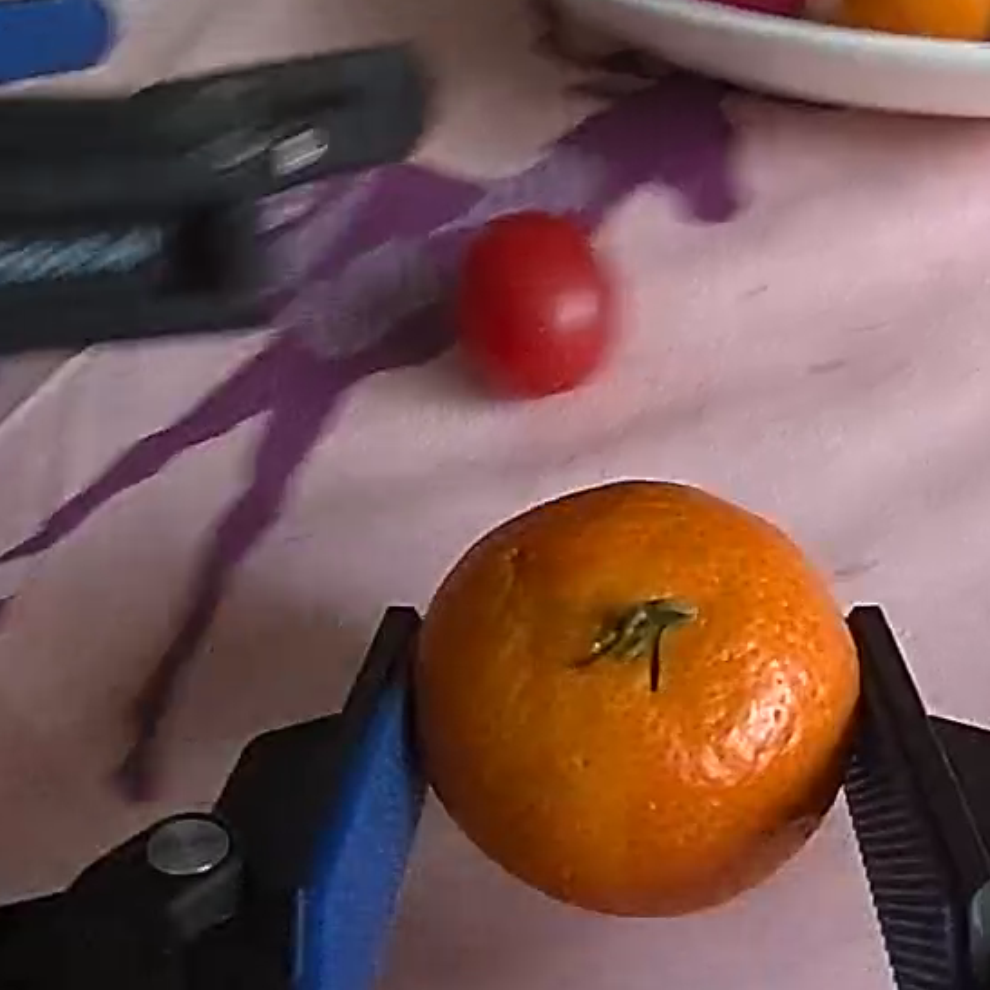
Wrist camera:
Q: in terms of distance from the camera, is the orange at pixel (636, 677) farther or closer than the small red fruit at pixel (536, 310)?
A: closer
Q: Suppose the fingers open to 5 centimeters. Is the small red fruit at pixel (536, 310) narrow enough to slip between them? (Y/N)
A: Y
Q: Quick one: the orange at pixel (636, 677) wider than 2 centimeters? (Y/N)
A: Y
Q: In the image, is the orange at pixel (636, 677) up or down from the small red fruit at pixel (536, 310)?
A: down
